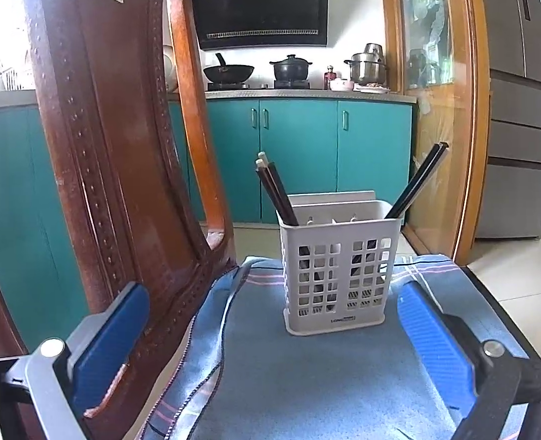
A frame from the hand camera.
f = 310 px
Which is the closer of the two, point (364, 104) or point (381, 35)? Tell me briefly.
Going with point (364, 104).
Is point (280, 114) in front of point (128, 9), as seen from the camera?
nope
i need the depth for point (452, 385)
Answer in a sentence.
Point (452, 385) sits about 6.7 centimeters away.
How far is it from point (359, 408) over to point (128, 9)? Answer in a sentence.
My estimate is 48.7 centimeters.
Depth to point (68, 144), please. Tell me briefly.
Roughly 18.3 centimeters from the viewpoint.
